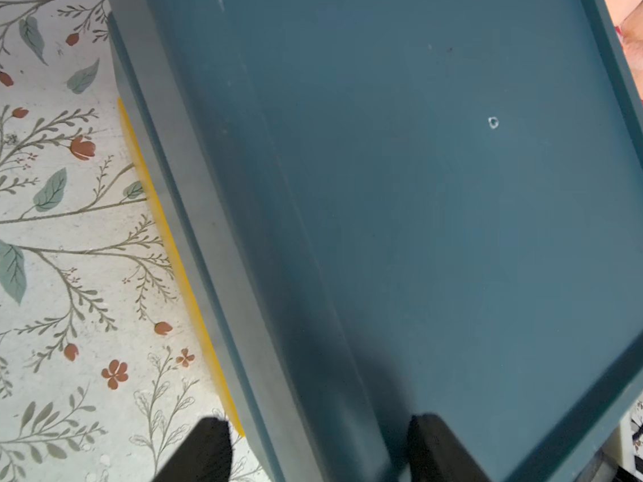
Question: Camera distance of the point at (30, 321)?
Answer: 24.8 centimetres.

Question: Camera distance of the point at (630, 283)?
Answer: 14.6 centimetres.

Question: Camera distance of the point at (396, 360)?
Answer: 9.9 centimetres.

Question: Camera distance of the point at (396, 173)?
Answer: 10.6 centimetres.

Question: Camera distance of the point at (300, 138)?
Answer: 9.5 centimetres.

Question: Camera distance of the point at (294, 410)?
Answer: 8.9 centimetres.

